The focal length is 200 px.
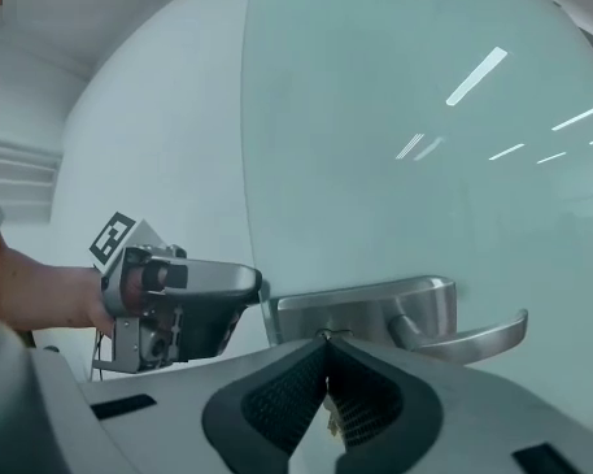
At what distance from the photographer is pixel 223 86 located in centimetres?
42.3

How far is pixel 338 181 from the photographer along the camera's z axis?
0.563 ft

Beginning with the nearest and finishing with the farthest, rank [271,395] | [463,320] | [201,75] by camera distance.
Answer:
1. [271,395]
2. [463,320]
3. [201,75]

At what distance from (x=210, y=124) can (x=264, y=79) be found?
0.30 metres

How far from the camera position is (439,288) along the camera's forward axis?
0.466 ft

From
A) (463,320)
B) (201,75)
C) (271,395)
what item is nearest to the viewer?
(271,395)

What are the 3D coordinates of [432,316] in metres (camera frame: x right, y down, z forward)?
(0.120, 0.072, 0.142)

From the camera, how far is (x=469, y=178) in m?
0.14

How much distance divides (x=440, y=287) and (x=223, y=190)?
409 mm

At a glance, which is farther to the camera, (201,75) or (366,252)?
(201,75)

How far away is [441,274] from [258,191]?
192 millimetres

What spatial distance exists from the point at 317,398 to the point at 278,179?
17.2 cm

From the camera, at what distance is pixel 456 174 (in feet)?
0.48

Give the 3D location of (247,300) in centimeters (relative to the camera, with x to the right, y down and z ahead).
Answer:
(-4.2, 5.3, 16.0)

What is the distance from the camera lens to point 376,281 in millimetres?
165

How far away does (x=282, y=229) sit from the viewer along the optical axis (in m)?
0.18

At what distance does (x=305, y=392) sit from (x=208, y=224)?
391 mm

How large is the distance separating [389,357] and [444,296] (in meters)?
0.11

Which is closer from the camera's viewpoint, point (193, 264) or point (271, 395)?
point (271, 395)

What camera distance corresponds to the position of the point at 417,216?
0.513ft

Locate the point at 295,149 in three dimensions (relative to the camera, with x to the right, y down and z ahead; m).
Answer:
(-0.003, -0.084, 0.180)

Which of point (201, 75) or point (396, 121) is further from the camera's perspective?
point (201, 75)

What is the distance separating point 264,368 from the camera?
0.07m
